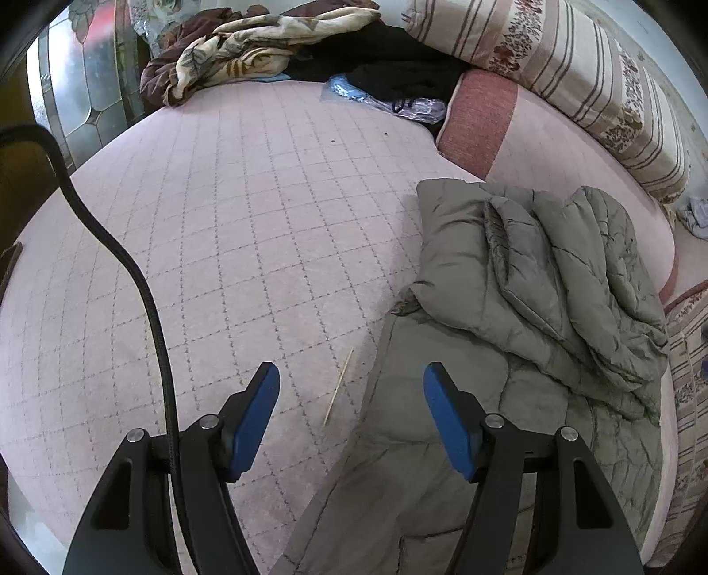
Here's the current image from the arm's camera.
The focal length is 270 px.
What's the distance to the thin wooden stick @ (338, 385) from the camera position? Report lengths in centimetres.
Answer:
About 18.5 cm from the camera.
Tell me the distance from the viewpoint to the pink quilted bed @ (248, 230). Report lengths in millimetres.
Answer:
Estimated at 235 mm.
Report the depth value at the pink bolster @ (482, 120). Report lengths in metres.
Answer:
It's about 0.374 m away.
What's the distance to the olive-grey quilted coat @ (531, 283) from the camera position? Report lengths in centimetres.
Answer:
Its depth is about 18.6 cm.
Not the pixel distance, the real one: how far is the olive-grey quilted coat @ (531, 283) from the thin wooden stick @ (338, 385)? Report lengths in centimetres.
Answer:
Best guess: 17.1 cm.
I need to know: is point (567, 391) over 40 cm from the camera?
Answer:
no
